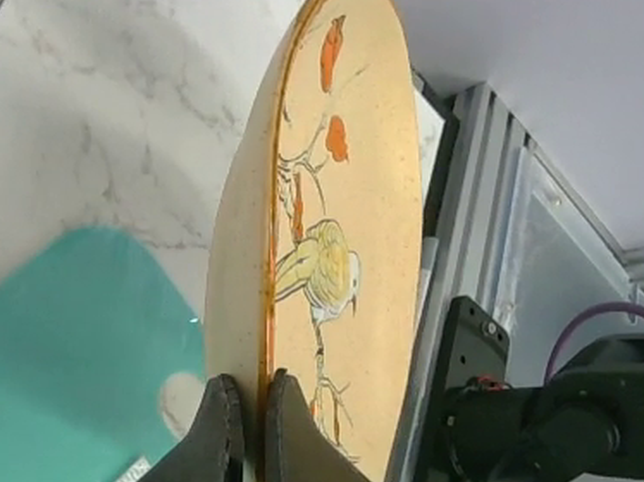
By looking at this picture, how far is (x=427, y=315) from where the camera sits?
491 mm

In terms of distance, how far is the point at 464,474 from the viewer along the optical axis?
0.440 meters

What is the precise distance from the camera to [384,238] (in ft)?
0.895

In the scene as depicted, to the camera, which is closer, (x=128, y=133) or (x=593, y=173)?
(x=128, y=133)

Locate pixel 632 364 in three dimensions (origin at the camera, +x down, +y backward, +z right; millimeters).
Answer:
(66, -369, 166)

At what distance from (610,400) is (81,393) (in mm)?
273

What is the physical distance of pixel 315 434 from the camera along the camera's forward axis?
0.104 meters

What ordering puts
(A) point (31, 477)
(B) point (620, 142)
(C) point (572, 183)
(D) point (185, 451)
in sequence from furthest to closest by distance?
1. (C) point (572, 183)
2. (B) point (620, 142)
3. (A) point (31, 477)
4. (D) point (185, 451)

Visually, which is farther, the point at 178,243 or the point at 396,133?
the point at 178,243

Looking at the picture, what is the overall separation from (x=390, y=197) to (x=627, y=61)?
38.6cm

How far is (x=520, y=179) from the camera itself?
0.619 metres

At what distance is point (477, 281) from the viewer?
53.9cm

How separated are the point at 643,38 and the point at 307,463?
1.802 ft

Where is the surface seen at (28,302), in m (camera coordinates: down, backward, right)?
(0.026, -0.277, -0.125)

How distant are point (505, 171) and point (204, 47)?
0.319m

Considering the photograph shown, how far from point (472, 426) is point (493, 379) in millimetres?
75

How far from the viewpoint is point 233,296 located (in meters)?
0.146

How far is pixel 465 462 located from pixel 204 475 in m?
0.384

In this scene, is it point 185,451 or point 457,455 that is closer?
point 185,451

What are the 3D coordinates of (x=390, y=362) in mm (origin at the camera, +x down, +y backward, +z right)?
(50, -278, 28)

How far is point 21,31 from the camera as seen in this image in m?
0.306

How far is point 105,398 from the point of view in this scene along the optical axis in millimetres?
292

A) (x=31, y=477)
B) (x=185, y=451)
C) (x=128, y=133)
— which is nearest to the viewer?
(x=185, y=451)
